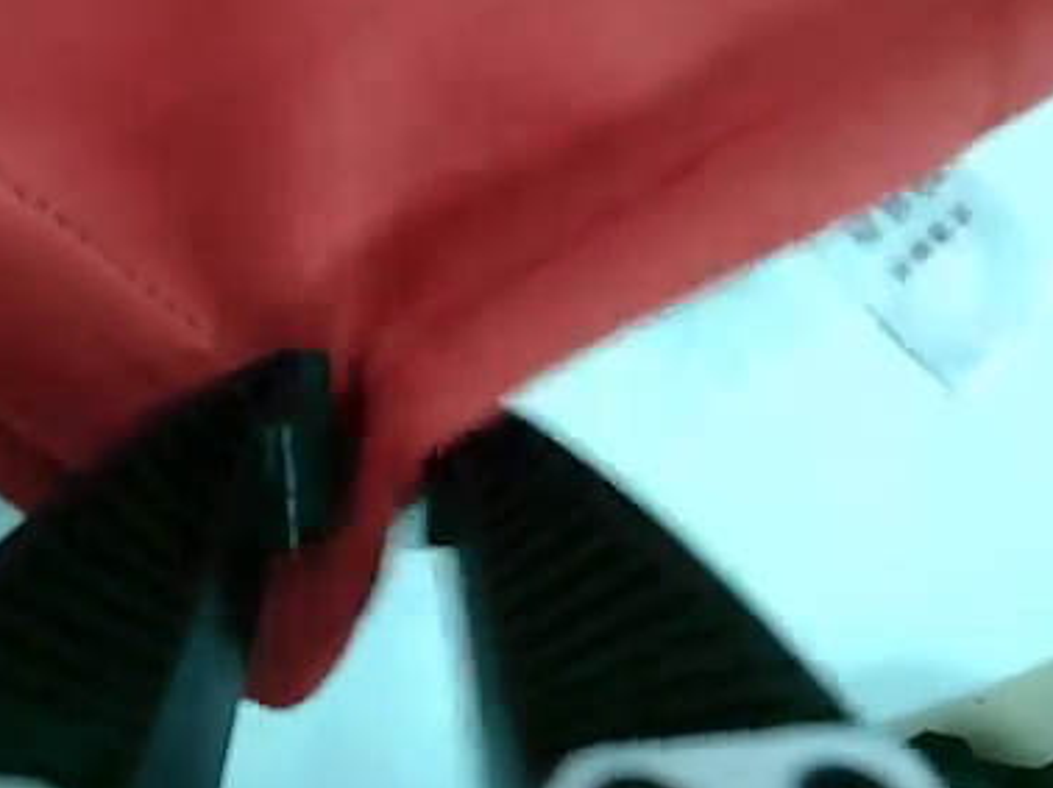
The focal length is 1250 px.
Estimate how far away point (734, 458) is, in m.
0.146
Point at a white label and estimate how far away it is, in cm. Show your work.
Pixel: (937, 257)
Edges: (878, 323), (1004, 204)
Apparent size = sqrt((1004 - 878)^2 + (323 - 204)^2) = 173 px
True size: about 1.8 cm
Distance = focal length * true size / apparent size = 1250 * 1.8 / 173 = 13.0 cm
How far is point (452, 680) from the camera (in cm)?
15.9
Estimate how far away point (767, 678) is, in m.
0.087
